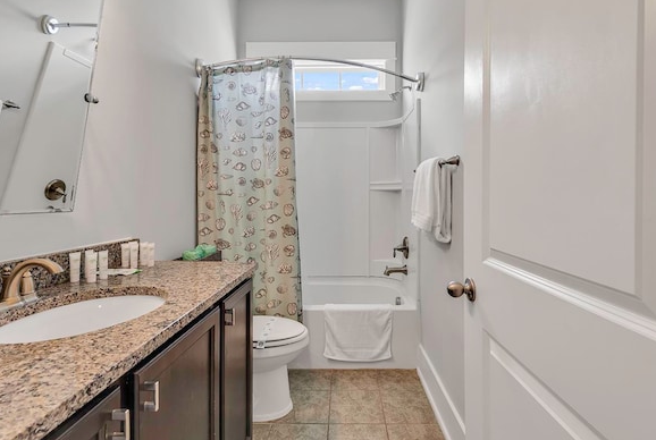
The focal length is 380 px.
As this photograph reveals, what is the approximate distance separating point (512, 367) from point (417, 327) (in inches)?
70.8

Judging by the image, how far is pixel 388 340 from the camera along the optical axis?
2.56m

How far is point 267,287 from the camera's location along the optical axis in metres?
2.33

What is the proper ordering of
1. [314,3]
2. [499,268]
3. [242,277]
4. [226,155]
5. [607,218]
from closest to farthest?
1. [607,218]
2. [499,268]
3. [242,277]
4. [226,155]
5. [314,3]

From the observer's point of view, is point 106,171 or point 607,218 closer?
point 607,218

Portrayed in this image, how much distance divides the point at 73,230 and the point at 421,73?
82.7 inches

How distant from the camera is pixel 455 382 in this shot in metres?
1.77

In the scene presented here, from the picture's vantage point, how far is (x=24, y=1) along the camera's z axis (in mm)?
1059

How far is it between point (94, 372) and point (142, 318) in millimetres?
270

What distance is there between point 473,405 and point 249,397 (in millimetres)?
957

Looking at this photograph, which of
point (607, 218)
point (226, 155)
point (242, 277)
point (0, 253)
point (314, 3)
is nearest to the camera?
point (607, 218)

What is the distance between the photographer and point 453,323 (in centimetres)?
180

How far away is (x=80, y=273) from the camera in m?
1.29

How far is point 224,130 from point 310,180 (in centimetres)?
127

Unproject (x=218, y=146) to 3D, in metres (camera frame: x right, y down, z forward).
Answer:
(-0.68, -0.45, 2.31)

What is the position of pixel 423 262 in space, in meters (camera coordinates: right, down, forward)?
(0.62, 0.27, 2.45)

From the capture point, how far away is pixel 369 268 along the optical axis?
11.3 feet

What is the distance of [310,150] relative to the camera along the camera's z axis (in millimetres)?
3449

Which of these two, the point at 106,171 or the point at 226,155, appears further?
the point at 226,155

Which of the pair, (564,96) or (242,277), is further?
(242,277)

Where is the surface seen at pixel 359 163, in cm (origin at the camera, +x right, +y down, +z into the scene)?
(28, -52, 344)

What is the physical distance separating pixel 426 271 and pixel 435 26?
1.44m

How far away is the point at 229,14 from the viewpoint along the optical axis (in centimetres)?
301
